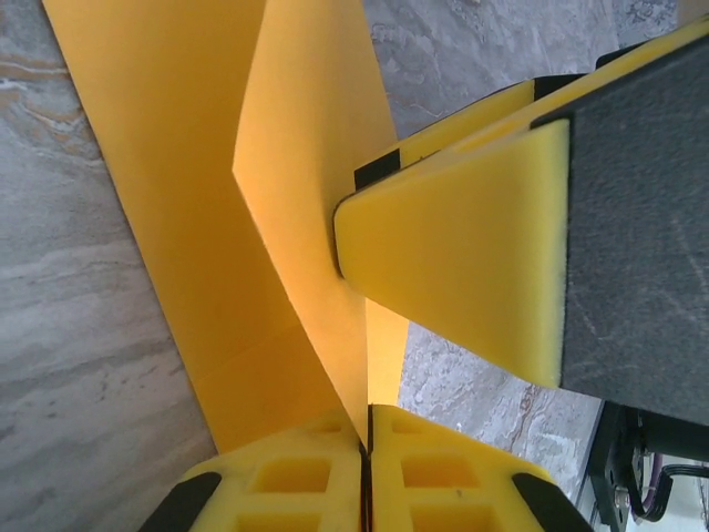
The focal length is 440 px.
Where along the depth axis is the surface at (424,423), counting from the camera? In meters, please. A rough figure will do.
0.08m

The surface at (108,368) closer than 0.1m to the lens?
Yep

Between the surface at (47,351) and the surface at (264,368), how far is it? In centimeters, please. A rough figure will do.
4cm

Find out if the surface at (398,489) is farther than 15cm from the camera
Nope

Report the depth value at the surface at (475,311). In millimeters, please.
63mm

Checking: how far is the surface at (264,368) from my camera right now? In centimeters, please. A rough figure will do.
9cm

